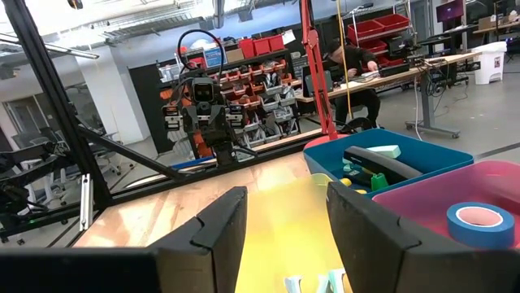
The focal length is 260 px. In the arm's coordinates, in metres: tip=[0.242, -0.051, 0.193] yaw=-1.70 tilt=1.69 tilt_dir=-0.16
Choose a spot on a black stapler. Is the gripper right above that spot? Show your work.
Black stapler: pixel (382, 163)
Going straight down, the gripper lands: below the image
Error right in the image ~ 0.168 m
Error up in the image ~ 0.330 m
Image right, in the arm's axes = (cos(yaw), sin(yaw)) = (cos(-1.70), sin(-1.70)) = (-0.129, -0.992)
Image up, in the arm's axes = (-sin(yaw), cos(yaw)) = (0.992, -0.129)
Move = error right * image right + error up * image up = 0.168 * (-0.129, -0.992) + 0.330 * (0.992, -0.129) = (0.306, -0.209) m
Target = tip + move = (0.242, -0.051) + (0.306, -0.209) = (0.548, -0.260) m
Distance to move = sqrt(0.306**2 + (-0.209)**2) = 0.371 m
Lined up (within 0.02 m)? 0.371 >= 0.02, so no
